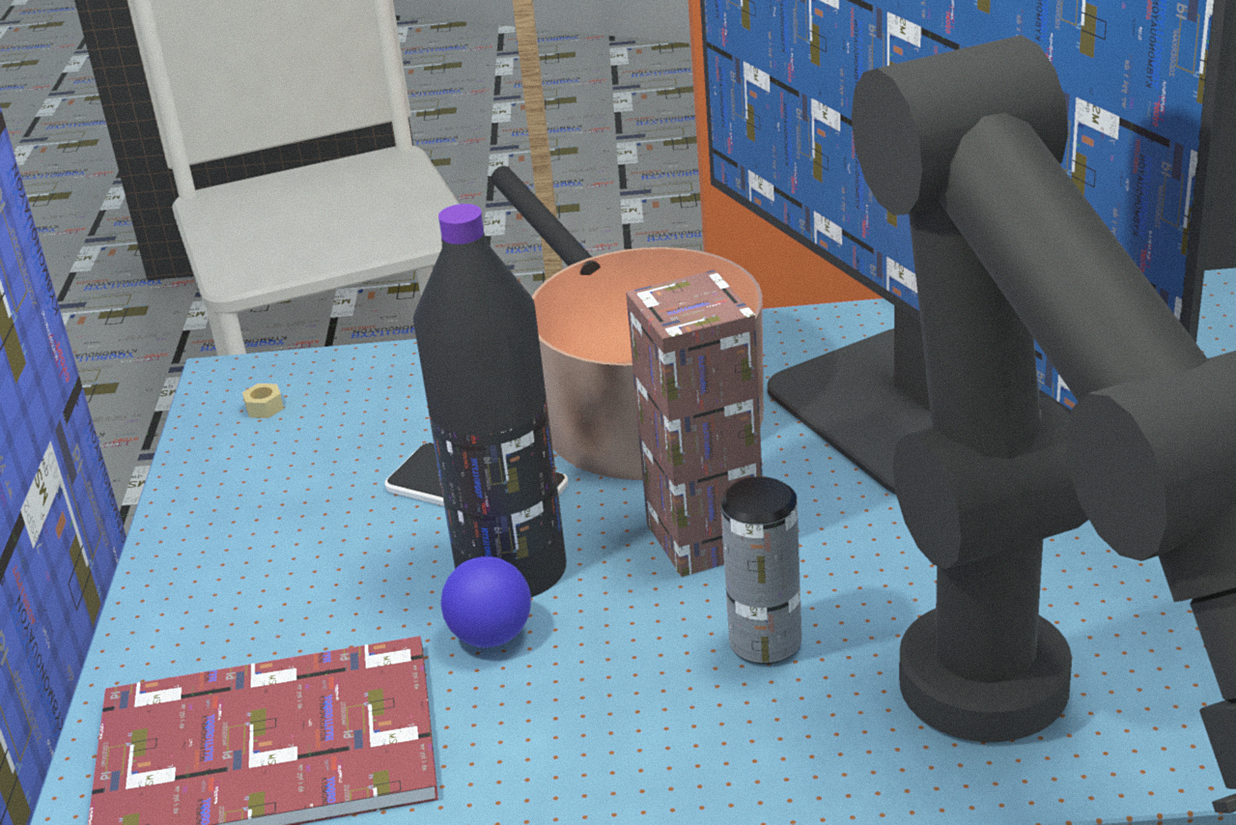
Query: Of the two, the ball at pixel column 486, row 602 and the nut at pixel column 263, row 400, which one is farther back?
Result: The nut
Query: Tell me how far into the scene the bottle at pixel column 489, row 406 sits, measured from the camera.
Result: 1.26 metres
Query: So how far away from us is the book at pixel column 269, row 741 in this picture?
Result: 1.23 metres
Query: Depth reading at the spot at pixel column 1231, row 138?
Result: 2.63 metres
Query: Can you tell how far the spot at pixel column 747, row 650 is from the camera?
Result: 1.26 metres
